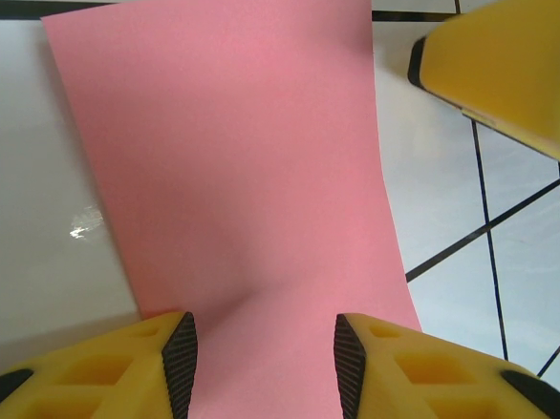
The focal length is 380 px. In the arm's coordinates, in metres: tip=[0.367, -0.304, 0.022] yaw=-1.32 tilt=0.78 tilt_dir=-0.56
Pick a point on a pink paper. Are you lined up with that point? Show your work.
Pink paper: at (224, 104)
Going straight down, the gripper lands at: (236, 317)
Error right in the picture ≈ -0.005 m
Error up in the picture ≈ 0.059 m
Picture right, in the arm's axes = (cos(yaw), sin(yaw)) = (cos(-1.32), sin(-1.32)) = (0.248, -0.969)
Picture up, in the arm's axes = (-sin(yaw), cos(yaw)) = (0.969, 0.248)
Move = error right · picture right + error up · picture up = -0.005 · (0.248, -0.969) + 0.059 · (0.969, 0.248) = (0.056, 0.019) m
Target = tip + move = (0.367, -0.304) + (0.056, 0.019) = (0.423, -0.285) m
Length of the move = √(0.056² + 0.019²) = 0.059 m
Lined up (within 0.02 m)? 0.059 ≥ 0.02, so no
